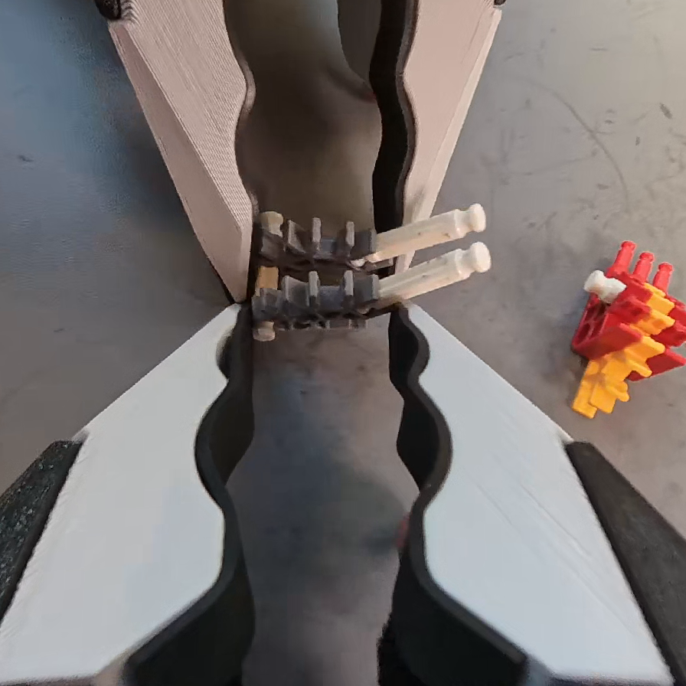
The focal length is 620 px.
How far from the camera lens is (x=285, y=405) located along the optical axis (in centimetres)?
15.3

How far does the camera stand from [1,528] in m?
0.077

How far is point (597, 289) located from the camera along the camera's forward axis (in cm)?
16.2

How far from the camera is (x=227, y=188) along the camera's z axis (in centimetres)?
13.1

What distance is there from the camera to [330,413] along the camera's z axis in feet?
0.508

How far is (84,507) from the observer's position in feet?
0.263

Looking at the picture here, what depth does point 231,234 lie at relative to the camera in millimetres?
138

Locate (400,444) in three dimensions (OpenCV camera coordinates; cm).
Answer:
(1.0, 1.9, 11.2)

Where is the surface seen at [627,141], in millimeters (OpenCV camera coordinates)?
(87, -61, 197)

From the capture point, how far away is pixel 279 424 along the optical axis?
5.97 inches

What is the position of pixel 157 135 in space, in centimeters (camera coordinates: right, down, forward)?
(-3.8, -4.2, 12.8)

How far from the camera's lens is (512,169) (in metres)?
0.186
